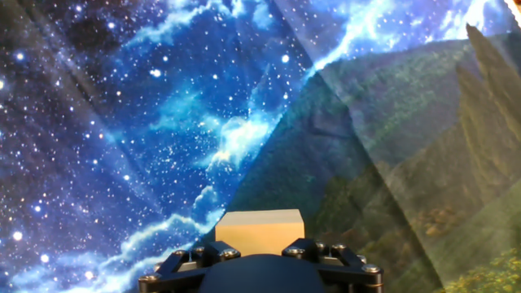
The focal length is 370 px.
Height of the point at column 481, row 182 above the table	0.0 cm
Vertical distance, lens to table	42.2 cm
